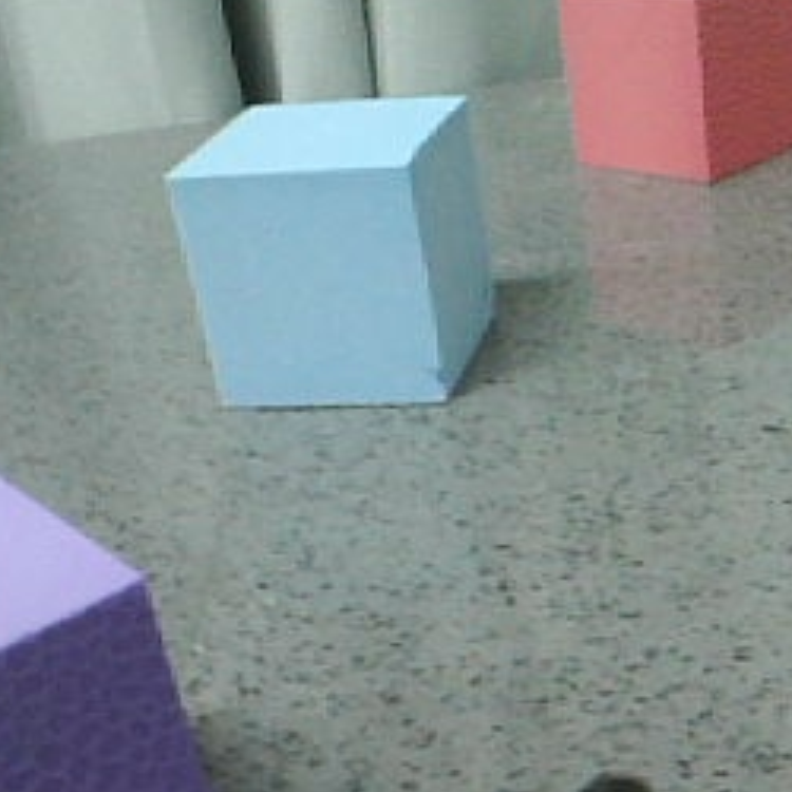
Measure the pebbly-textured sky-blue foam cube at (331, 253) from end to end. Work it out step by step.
True size ≈ 8.0 cm
Edges: (322, 102), (341, 402)
Size in the image = √((341 − 322)² + (402 − 102)²) = 301 px
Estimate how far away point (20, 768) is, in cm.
19.5
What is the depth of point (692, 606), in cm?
28.8
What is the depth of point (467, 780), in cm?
25.2
